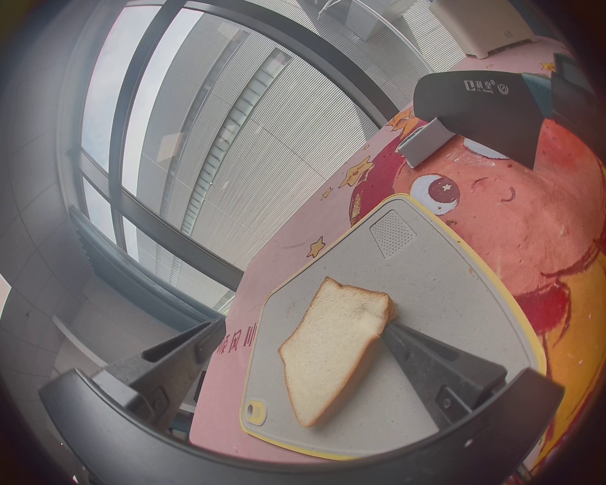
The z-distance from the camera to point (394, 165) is 19.2cm.
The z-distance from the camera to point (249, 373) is 16.8cm.
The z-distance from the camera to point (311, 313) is 13.3cm.
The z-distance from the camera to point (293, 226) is 40.7cm.
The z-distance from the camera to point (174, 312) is 130.8cm.
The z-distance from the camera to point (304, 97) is 53.9cm.
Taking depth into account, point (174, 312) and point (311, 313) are 184.2cm apart.
